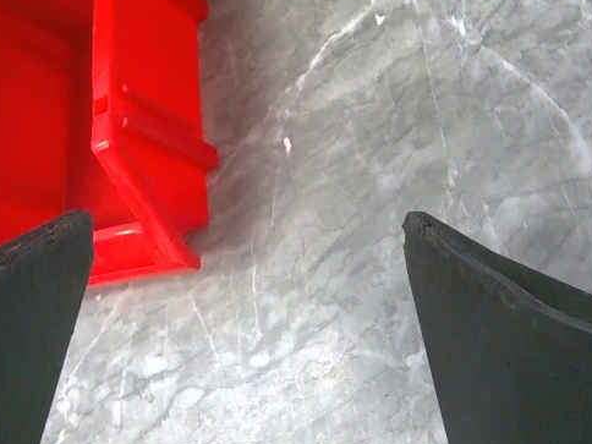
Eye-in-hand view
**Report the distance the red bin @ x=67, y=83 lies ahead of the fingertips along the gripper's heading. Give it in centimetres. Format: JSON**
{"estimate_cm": 16.7}

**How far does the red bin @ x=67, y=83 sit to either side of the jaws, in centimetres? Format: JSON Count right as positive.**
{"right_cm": -11.9}

